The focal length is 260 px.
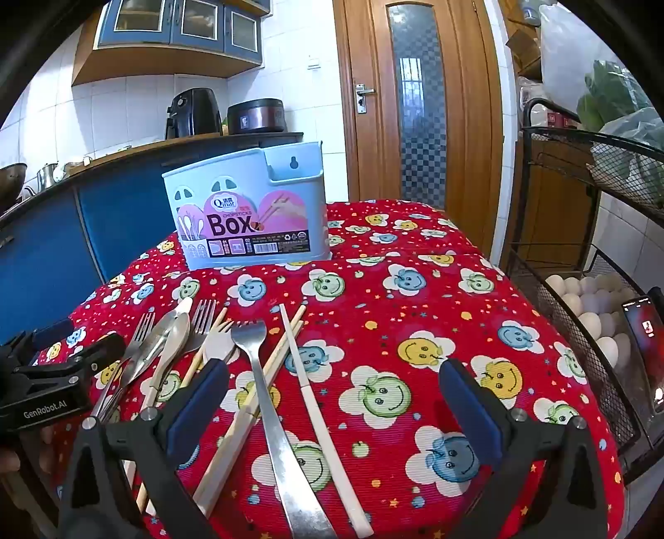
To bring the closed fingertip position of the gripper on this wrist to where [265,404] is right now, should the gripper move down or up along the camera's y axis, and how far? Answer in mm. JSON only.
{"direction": "down", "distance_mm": 28}

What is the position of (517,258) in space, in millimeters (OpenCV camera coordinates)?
(295, -47, 328)

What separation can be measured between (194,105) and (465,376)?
1.24m

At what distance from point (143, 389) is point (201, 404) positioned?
0.11m

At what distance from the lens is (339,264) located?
0.829 feet

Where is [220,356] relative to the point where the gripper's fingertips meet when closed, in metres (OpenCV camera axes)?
(-0.081, 0.012, 0.034)

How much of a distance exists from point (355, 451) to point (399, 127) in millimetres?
1432

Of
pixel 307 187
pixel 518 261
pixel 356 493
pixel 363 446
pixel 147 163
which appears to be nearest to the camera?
pixel 356 493

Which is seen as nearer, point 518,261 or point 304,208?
point 304,208

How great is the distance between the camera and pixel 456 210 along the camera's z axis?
1259 mm

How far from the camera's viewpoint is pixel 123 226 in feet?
1.67

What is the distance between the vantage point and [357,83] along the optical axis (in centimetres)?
104.8

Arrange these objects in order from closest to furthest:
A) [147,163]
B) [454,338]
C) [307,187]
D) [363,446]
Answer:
[363,446], [454,338], [307,187], [147,163]

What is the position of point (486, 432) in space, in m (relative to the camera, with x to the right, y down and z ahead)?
(0.050, 0.047, 0.063)

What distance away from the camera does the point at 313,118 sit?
1238 millimetres

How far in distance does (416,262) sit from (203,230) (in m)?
0.24

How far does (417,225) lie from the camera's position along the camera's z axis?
15.00 inches

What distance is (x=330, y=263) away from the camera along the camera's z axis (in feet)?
0.85

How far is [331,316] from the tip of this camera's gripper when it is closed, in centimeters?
7.2

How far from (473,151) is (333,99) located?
814 millimetres

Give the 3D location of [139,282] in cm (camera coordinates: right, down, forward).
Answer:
(-29.3, -0.9, 30.5)

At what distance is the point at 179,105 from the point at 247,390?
1216 mm

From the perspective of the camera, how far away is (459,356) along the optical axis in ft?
0.47

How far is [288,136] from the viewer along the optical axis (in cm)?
120.5

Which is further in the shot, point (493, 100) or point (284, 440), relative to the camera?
point (493, 100)

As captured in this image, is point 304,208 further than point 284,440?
Yes

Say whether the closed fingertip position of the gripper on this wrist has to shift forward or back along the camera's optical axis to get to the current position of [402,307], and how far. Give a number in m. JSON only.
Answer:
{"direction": "forward", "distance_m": 0.068}
